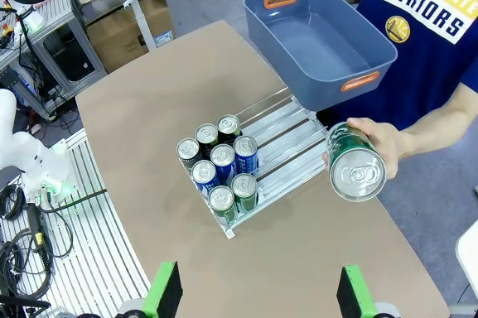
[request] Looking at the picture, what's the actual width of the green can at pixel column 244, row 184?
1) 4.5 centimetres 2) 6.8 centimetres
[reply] 1
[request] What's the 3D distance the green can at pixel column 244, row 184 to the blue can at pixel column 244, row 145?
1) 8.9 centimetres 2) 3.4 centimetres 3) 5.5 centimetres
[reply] 1
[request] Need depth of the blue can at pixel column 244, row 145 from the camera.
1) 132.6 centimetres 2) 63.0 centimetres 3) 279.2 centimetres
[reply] 2
